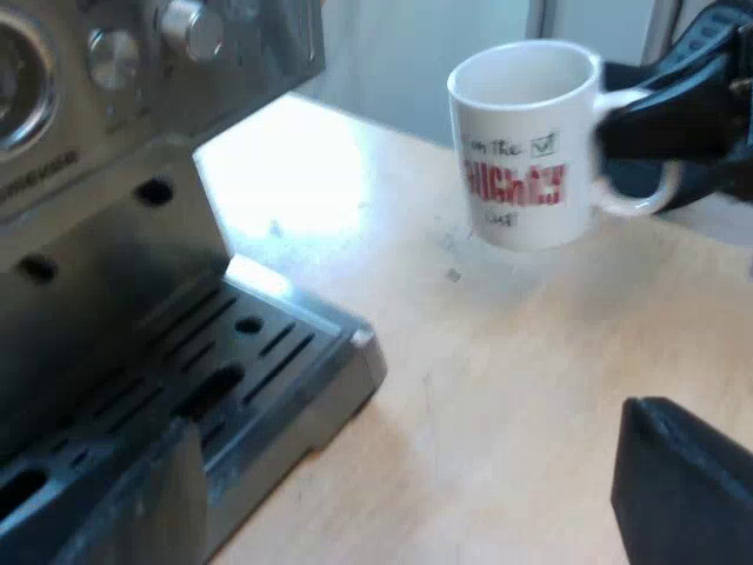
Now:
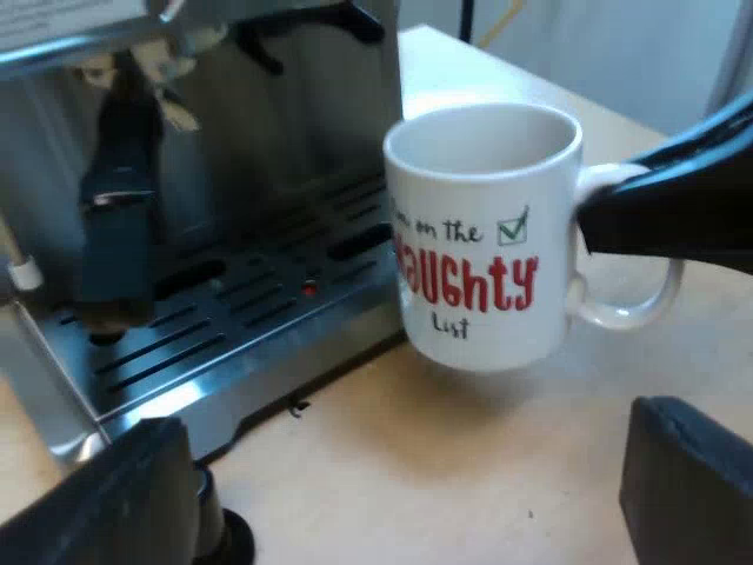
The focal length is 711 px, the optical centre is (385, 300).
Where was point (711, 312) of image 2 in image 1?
[576, 367]
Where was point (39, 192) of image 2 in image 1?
out of view
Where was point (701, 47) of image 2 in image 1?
[504, 30]
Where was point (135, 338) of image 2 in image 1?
out of view
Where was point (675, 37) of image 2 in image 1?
[477, 23]
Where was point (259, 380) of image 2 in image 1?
out of view
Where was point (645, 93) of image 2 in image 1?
hidden
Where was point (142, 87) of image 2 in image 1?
out of view
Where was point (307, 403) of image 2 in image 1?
out of view
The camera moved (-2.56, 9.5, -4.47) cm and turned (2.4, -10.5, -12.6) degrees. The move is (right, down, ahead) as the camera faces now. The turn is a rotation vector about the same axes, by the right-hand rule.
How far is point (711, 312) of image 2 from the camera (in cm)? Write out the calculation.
Same point in image 1: (576, 367)
Lens distortion: small
Corrected for the turn = (576, 367) rotated by (-2.4, 10.5, 12.6) degrees = (701, 461)
Shift in y = 461 - 312 = 149 px
Pixels from centre = 461 - 300 = 161 px
Depth = (focal length * move down - pixels from centre * move ahead) / shift = (711 * 9.5 - 161 * (-4.47)) / 149 = (6754.5 - (-719.67)) / 149 = 7474.17 / 149 = 50.2 cm
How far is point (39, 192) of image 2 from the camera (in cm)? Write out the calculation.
Same point in image 1: out of view, so can't triangulate
Depth by eye ~ 37.1 cm
